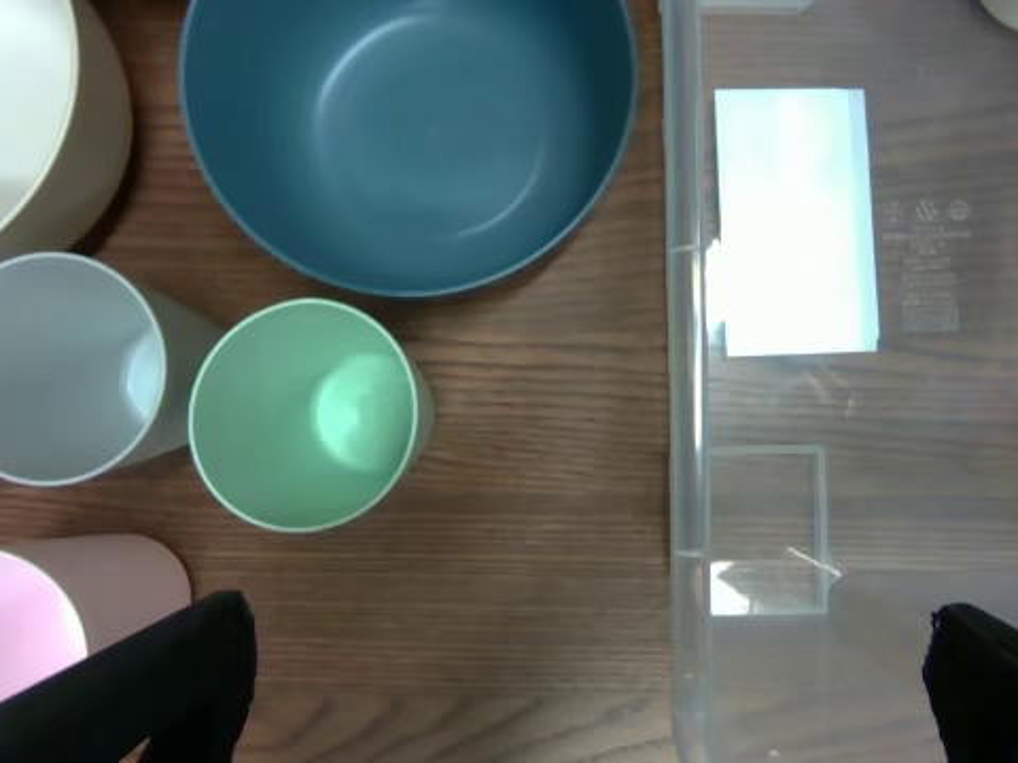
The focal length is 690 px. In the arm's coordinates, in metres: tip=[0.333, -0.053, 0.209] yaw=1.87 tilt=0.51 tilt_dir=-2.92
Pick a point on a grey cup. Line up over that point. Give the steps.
Grey cup: at (43, 369)
Going straight down, the gripper lands at: (574, 484)
Error right in the picture: about -0.207 m
Error up in the picture: about 0.046 m
Picture right, in the arm's axes = (cos(yaw), sin(yaw)) = (cos(1.87), sin(1.87)) = (-0.295, 0.956)
Picture up, in the arm's axes = (-sin(yaw), cos(yaw)) = (-0.956, -0.295)
Move = error right * picture right + error up * picture up = -0.207 * (-0.295, 0.956) + 0.046 * (-0.956, -0.295) = (0.017, -0.211) m
Goal = tip + move = (0.333, -0.053) + (0.017, -0.211) = (0.350, -0.264) m
Distance to move = sqrt(0.017^2 + (-0.211)^2) = 0.212 m
Lined up to begin with (within 0.02 m)? 0.212 >= 0.02, so no
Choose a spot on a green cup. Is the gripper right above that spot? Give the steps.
Green cup: at (308, 414)
Going straight down, the gripper lands at: (574, 484)
Error right in the picture: about -0.116 m
Error up in the picture: about 0.030 m
Picture right, in the arm's axes = (cos(yaw), sin(yaw)) = (cos(1.87), sin(1.87)) = (-0.295, 0.956)
Picture up, in the arm's axes = (-sin(yaw), cos(yaw)) = (-0.956, -0.295)
Move = error right * picture right + error up * picture up = -0.116 * (-0.295, 0.956) + 0.030 * (-0.956, -0.295) = (0.006, -0.120) m
Goal = tip + move = (0.333, -0.053) + (0.006, -0.120) = (0.339, -0.173) m
Distance to move = sqrt(0.006^2 + (-0.120)^2) = 0.120 m
Lined up (within 0.02 m)? 0.120 >= 0.02, so no
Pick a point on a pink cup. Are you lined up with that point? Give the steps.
Pink cup: at (1, 639)
Going straight down, the gripper lands at: (574, 484)
Error right in the picture: about -0.224 m
Error up in the picture: about -0.060 m
Picture right, in the arm's axes = (cos(yaw), sin(yaw)) = (cos(1.87), sin(1.87)) = (-0.295, 0.956)
Picture up, in the arm's axes = (-sin(yaw), cos(yaw)) = (-0.956, -0.295)
Move = error right * picture right + error up * picture up = -0.224 * (-0.295, 0.956) + (-0.060) * (-0.956, -0.295) = (0.123, -0.196) m
Goal = tip + move = (0.333, -0.053) + (0.123, -0.196) = (0.456, -0.249) m
Distance to move = sqrt(0.123^2 + (-0.196)^2) = 0.231 m
Lined up (within 0.02 m)? 0.231 >= 0.02, so no
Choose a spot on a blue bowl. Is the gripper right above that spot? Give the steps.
Blue bowl: at (414, 128)
Going straight down, the gripper lands at: (574, 484)
Error right in the picture: about -0.075 m
Error up in the picture: about 0.161 m
Picture right, in the arm's axes = (cos(yaw), sin(yaw)) = (cos(1.87), sin(1.87)) = (-0.295, 0.956)
Picture up, in the arm's axes = (-sin(yaw), cos(yaw)) = (-0.956, -0.295)
Move = error right * picture right + error up * picture up = -0.075 * (-0.295, 0.956) + 0.161 * (-0.956, -0.295) = (-0.132, -0.119) m
Goal = tip + move = (0.333, -0.053) + (-0.132, -0.119) = (0.201, -0.172) m
Distance to move = sqrt((-0.132)^2 + (-0.119)^2) = 0.178 m
Lined up (within 0.02 m)? 0.178 >= 0.02, so no
